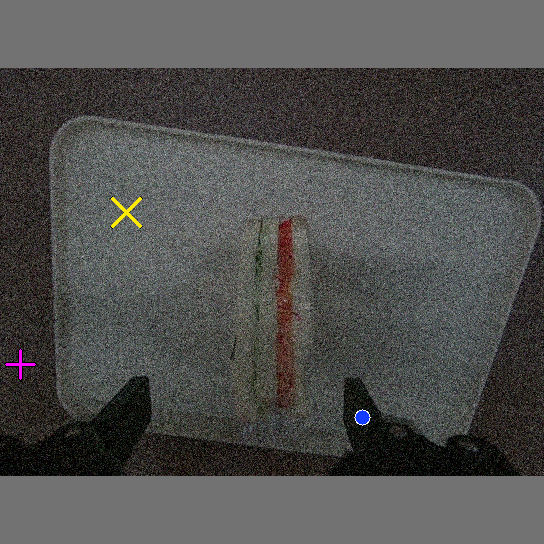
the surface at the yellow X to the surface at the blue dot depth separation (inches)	5.8
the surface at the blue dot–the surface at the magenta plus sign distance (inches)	12.7
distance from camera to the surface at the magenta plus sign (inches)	11.8
